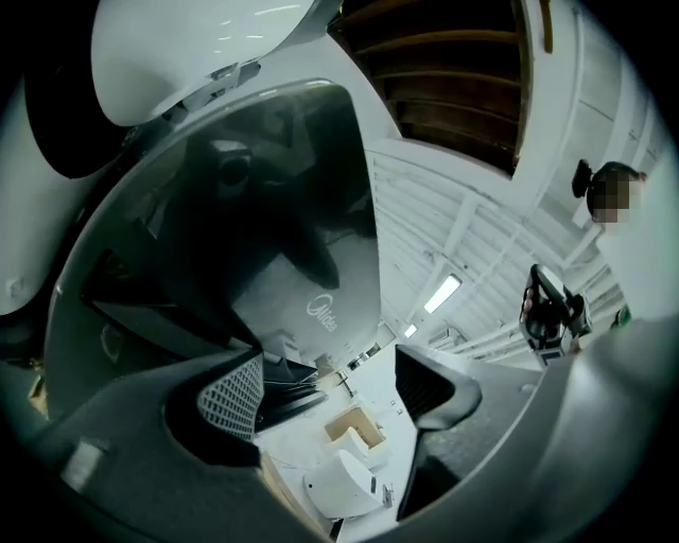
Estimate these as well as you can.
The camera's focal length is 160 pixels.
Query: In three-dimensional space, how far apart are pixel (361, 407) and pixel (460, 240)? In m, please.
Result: around 2.85m
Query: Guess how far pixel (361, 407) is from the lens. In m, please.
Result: around 2.04m
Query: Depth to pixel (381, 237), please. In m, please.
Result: around 3.65m
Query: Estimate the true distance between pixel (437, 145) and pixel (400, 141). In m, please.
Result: around 0.42m
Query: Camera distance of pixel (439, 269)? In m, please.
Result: around 2.20m
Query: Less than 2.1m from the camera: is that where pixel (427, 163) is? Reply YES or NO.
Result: YES
